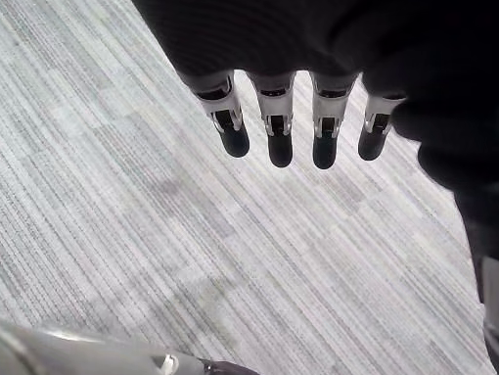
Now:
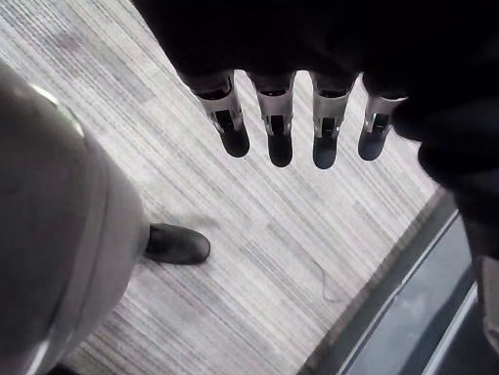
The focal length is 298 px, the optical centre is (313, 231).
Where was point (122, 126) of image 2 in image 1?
[204, 260]
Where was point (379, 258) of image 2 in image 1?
out of view
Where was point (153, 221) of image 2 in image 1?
[215, 359]
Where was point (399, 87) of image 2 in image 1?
on the gripper
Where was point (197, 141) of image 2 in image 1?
[269, 274]
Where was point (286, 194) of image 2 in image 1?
[353, 330]
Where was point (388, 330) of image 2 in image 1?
out of view
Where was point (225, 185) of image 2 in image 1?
[291, 319]
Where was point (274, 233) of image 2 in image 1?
out of view
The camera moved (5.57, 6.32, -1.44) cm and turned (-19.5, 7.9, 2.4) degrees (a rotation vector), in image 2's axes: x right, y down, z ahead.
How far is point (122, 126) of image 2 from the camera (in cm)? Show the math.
Same point in image 1: (204, 260)
Lens distortion: small
Without the rotation = (204, 260) rotated by (19.5, -7.9, -2.4) degrees = (150, 161)
Disparity in y = 161 - 126 = 35 px
Pixels from centre = 161 - 231 = -70 px
Depth = (focal length * move down - pixels from centre * move ahead) / disparity = (298 * 6.32 - (-70) * (-1.44)) / 35 = (1883.36 - 100.8) / 35 = 1782.56 / 35 = 50.9 cm
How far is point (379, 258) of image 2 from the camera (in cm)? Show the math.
Same point in image 1: out of view, so can't triangulate
Depth: about 69.3 cm
